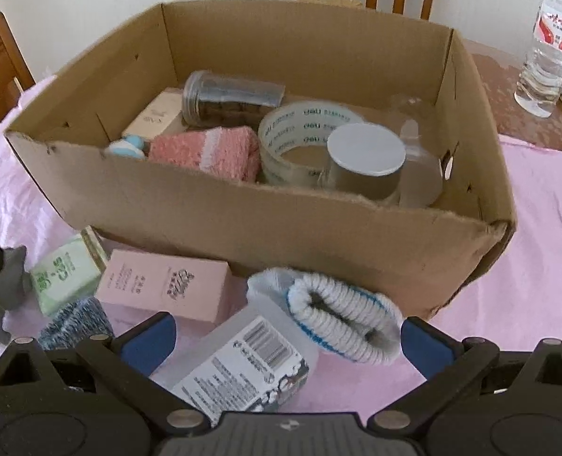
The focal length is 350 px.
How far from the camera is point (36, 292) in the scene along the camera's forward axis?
19.7 centimetres

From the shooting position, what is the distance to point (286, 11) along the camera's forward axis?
0.265 m

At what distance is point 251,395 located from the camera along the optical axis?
0.126 metres

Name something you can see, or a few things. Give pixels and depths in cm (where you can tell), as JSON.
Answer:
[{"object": "blue-grey sock", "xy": [73, 323], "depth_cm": 13.3}, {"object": "green packet", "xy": [64, 274], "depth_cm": 20.5}, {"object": "white rolled sock", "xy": [344, 318], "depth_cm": 15.2}, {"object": "pink carton", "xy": [164, 285], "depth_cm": 18.9}, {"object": "labelled plastic container", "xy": [249, 360], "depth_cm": 13.3}, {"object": "water bottle", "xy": [552, 37]}]

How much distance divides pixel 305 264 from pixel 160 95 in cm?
24.3

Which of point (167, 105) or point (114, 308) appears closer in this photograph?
point (114, 308)

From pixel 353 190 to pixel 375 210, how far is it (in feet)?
0.112

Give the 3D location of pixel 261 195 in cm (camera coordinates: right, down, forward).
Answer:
(-0.8, -1.3, 13.5)

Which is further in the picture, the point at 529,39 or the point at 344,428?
the point at 529,39

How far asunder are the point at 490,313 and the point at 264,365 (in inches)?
6.35

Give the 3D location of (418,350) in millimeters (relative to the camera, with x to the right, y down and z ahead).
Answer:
(48, 42, 109)

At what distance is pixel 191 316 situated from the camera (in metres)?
0.179

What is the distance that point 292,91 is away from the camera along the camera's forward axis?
1.094 ft

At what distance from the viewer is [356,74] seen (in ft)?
0.976

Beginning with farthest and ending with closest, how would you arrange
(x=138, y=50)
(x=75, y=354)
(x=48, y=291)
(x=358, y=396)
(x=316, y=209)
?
1. (x=138, y=50)
2. (x=48, y=291)
3. (x=358, y=396)
4. (x=316, y=209)
5. (x=75, y=354)

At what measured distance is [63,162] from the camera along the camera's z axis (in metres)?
0.162

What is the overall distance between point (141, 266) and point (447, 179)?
0.211 meters

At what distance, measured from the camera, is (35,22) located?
3.738ft
